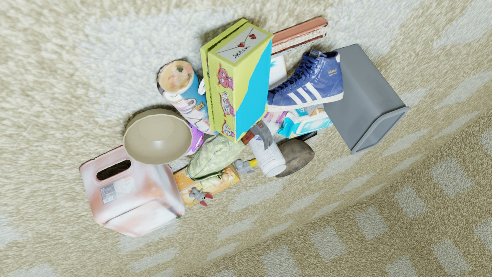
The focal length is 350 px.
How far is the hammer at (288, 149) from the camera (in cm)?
128.0
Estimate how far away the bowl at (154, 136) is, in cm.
79.8
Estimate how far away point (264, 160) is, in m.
1.055
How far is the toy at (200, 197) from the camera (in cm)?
108.4
